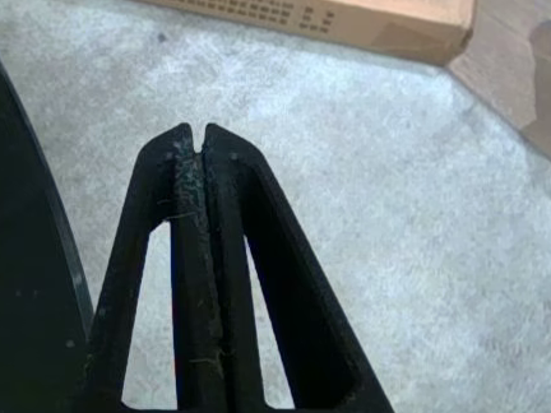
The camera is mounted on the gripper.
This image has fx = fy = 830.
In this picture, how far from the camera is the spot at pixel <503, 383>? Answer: 78.6 centimetres
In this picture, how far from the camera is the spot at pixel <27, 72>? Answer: 82.9 centimetres
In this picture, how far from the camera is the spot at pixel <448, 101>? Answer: 88.2 centimetres
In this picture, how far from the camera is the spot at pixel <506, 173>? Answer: 86.3 centimetres
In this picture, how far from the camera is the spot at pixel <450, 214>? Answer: 83.9 centimetres
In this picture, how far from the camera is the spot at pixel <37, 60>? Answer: 83.6 centimetres
